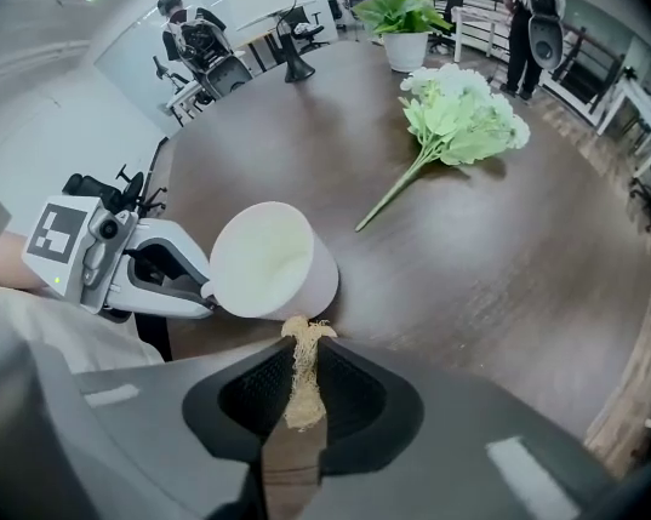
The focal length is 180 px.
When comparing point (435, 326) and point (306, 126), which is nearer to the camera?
point (435, 326)

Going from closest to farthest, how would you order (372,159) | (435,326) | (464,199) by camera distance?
1. (435,326)
2. (464,199)
3. (372,159)

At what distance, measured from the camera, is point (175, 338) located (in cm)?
21.6

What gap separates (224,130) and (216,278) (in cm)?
48.7

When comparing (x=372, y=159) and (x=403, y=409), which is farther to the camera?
(x=372, y=159)

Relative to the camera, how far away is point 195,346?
0.21 metres

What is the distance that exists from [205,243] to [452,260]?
0.34 meters

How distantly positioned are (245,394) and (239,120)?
565 millimetres

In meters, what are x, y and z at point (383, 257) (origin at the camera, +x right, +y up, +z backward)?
(0.060, 0.002, -0.186)

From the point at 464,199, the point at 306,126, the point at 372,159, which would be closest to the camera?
the point at 464,199

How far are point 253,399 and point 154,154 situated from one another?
15.793 ft

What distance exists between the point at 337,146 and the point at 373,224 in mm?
150

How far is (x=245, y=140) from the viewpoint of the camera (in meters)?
0.33

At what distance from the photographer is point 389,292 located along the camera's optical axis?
174 mm

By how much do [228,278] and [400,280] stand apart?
0.15 metres

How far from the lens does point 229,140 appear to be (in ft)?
1.16

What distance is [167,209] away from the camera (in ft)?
1.09

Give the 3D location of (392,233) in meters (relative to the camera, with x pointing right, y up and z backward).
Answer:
(0.072, 0.028, -0.191)

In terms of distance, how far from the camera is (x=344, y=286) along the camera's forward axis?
0.19m

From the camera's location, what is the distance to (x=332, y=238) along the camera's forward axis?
0.21 m

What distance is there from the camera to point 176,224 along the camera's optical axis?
0.475ft

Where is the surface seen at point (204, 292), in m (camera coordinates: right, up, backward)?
(-0.097, -0.028, -0.130)

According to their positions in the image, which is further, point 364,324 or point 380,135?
point 380,135
